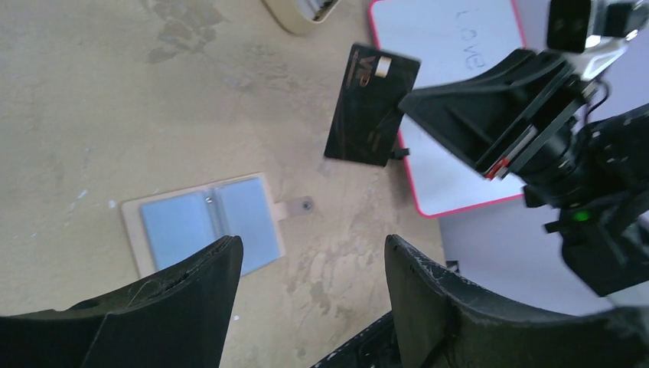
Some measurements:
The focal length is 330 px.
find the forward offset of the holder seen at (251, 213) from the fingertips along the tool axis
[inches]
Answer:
approximately 5.6 inches
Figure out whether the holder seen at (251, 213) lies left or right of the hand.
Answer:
left
